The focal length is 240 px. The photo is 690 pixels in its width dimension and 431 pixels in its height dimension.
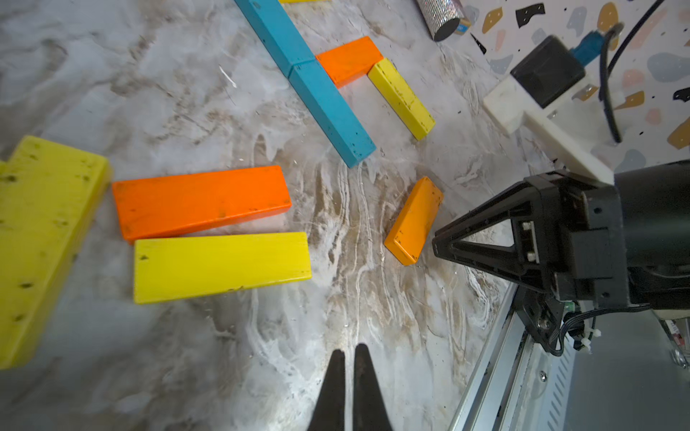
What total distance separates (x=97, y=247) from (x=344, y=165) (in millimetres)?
164

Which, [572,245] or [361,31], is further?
[361,31]

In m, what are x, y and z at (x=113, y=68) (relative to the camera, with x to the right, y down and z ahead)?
(-0.135, -0.087, 0.143)

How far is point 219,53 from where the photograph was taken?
18.1 cm

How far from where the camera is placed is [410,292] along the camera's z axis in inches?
8.23

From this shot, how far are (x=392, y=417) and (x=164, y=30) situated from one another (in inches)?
11.66

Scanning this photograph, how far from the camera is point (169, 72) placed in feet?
0.520

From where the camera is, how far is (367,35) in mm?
282

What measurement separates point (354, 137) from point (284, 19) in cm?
10.8

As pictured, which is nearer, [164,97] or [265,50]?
[164,97]

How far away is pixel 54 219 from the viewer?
103 millimetres

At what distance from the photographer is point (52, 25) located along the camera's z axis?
13.4 centimetres

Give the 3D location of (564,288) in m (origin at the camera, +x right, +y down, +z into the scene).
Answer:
(0.136, 0.037, 0.147)

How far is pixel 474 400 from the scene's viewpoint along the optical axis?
0.688ft

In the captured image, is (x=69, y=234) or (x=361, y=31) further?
(x=361, y=31)

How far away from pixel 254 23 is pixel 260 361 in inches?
9.23

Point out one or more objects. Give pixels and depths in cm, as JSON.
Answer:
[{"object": "orange loose block", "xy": [202, 201], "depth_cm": 13.5}, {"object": "yellow side block", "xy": [401, 97], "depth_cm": 25.7}, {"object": "yellow loose block", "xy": [221, 266], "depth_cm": 13.0}]

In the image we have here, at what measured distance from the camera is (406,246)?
20.2 cm
